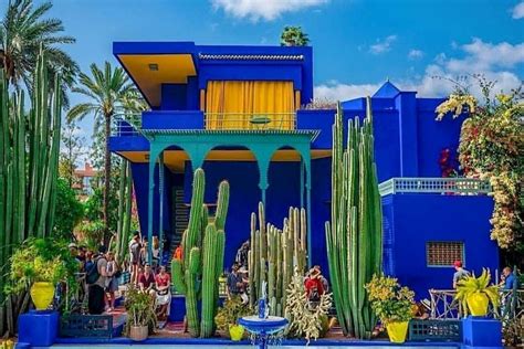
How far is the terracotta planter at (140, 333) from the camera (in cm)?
1064.1
